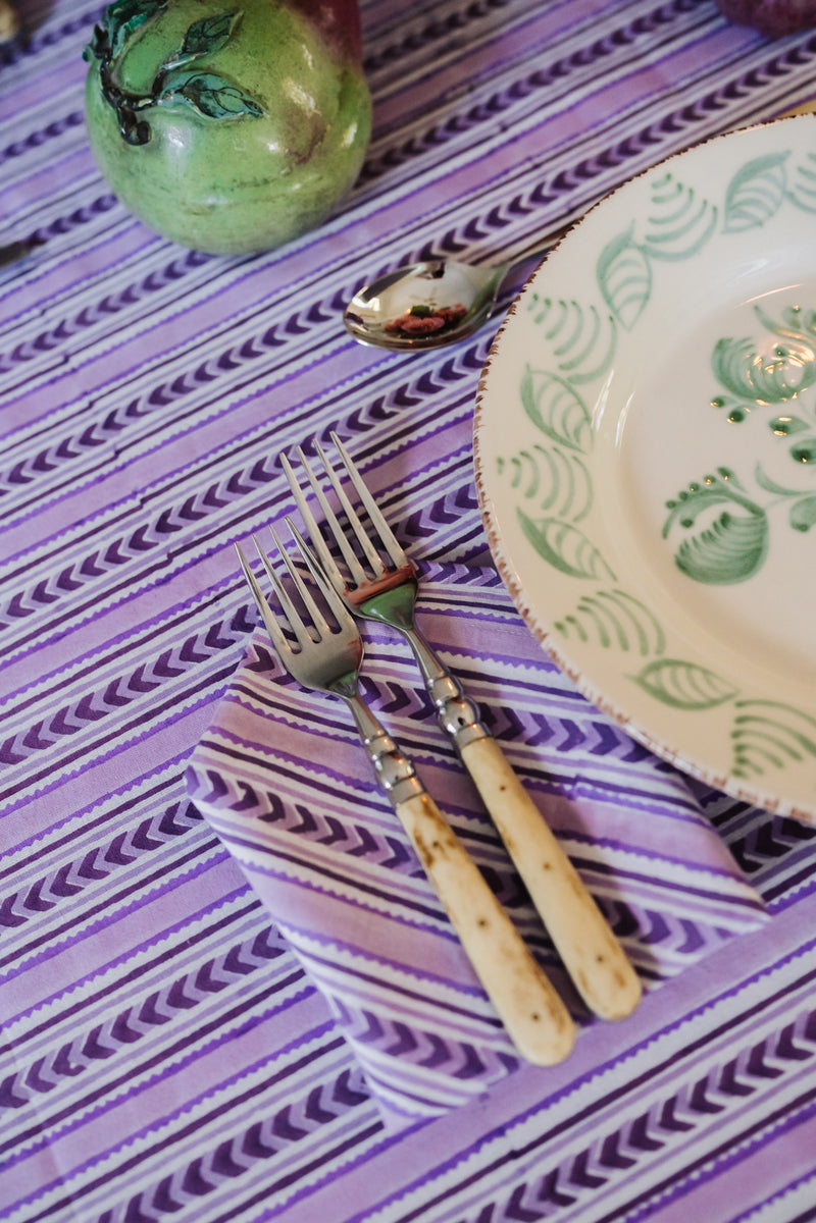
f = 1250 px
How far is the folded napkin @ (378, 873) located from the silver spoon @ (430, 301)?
about 20.8 cm
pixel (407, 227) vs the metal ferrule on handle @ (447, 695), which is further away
pixel (407, 227)
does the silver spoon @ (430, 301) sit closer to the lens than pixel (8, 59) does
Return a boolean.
true
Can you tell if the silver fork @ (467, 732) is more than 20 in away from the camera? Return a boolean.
false
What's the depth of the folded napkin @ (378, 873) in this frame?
about 34.8 cm
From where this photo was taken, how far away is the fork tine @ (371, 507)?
about 39.9 cm
